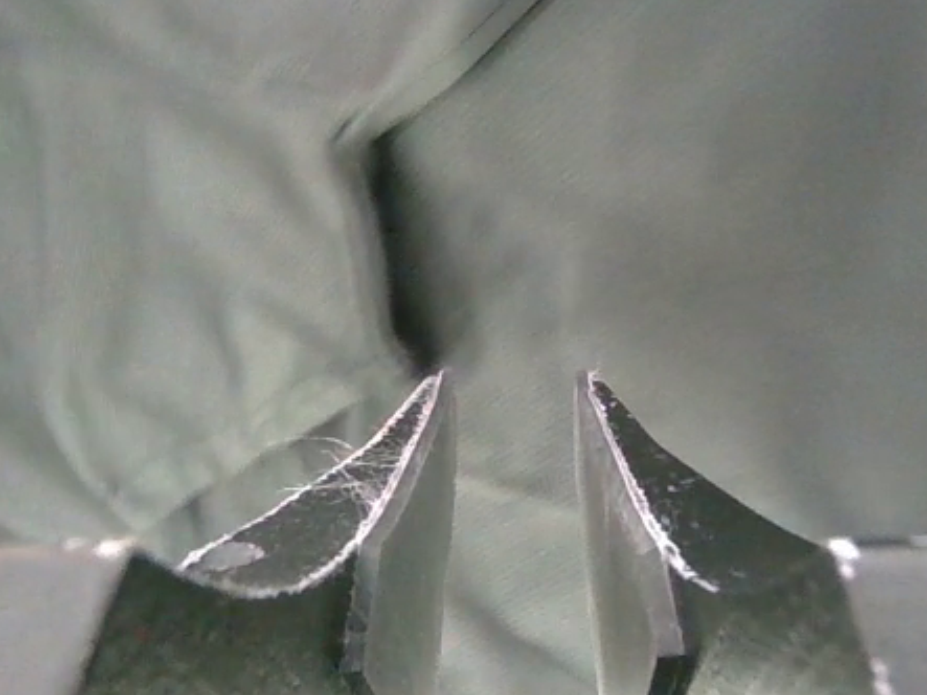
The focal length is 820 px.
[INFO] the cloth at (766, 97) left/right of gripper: right
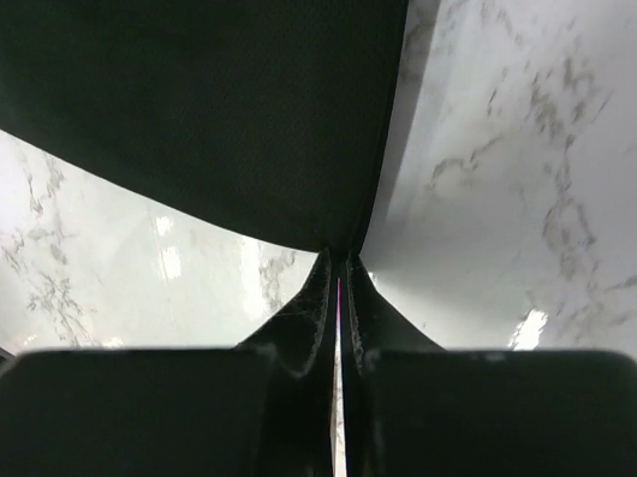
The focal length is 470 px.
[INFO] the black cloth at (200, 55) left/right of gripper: left
